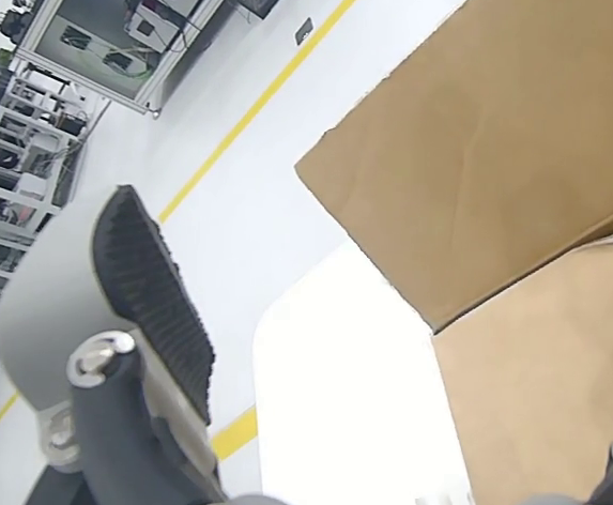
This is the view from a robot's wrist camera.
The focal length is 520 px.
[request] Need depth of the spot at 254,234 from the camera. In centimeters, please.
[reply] 209.2
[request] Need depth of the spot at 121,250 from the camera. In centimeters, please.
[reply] 10.4
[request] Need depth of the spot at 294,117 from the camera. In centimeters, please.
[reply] 216.2
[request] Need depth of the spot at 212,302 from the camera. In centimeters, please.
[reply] 218.2
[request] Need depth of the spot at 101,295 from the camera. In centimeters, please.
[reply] 9.5
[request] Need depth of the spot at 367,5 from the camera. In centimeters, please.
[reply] 199.7
